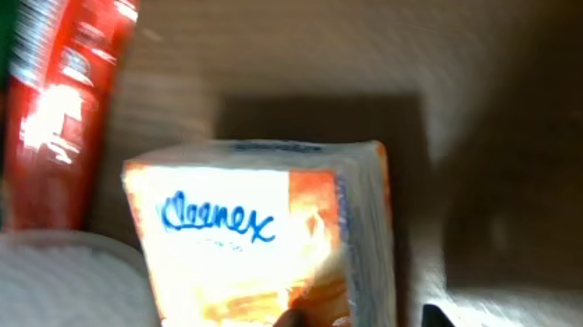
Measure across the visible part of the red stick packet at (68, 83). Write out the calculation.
Physical size ≈ 2.7 cm
Opposite edges: (13, 80), (111, 86)
Size in the image = sqrt((111 - 13)^2 + (86 - 80)^2) = 98 px
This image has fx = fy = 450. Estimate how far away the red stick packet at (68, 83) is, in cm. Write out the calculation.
Distance from the camera = focal length * physical size / size in the image = 450 * 2.7 / 98 = 12.4 cm
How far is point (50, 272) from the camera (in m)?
0.13
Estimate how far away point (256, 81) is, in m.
0.11
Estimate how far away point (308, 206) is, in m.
0.08
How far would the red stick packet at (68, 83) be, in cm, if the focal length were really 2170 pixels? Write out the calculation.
Distance from the camera = focal length * physical size / size in the image = 2170 * 2.7 / 98 = 59.8 cm
